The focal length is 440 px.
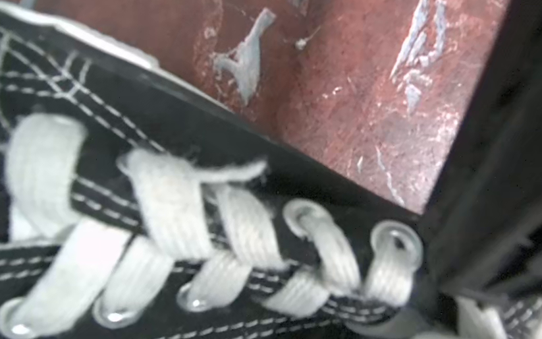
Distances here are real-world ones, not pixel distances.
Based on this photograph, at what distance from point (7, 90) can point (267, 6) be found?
7.3 cm

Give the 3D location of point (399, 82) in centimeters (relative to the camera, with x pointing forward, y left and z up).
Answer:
(13.4, -4.0, 2.5)

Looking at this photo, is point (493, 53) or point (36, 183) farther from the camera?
point (36, 183)

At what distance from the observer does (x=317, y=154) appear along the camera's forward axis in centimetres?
13.0

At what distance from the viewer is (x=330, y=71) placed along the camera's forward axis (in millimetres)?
132

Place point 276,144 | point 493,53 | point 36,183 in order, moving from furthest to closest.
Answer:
1. point 276,144
2. point 36,183
3. point 493,53

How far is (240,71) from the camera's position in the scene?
12.8 centimetres

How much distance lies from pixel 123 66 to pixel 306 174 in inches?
1.75

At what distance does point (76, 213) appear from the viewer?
77mm

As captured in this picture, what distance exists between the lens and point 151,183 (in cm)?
7.5

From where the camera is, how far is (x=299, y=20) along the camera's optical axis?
0.131 meters

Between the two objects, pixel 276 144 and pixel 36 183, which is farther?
pixel 276 144

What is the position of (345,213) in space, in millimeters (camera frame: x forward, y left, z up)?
(84, -14, -8)

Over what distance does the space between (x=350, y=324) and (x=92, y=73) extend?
7.0 centimetres

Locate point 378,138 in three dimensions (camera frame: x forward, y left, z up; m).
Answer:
(0.133, -0.033, 0.009)

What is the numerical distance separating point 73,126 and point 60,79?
1.3cm

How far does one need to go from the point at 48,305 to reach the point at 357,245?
0.185 feet

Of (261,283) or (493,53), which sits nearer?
(493,53)

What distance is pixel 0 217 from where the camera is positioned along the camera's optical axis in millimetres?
83

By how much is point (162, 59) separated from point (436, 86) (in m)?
0.083

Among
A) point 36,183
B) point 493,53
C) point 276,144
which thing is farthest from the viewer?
point 276,144

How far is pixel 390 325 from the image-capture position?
8.3 centimetres

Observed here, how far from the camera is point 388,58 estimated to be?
13.4 cm
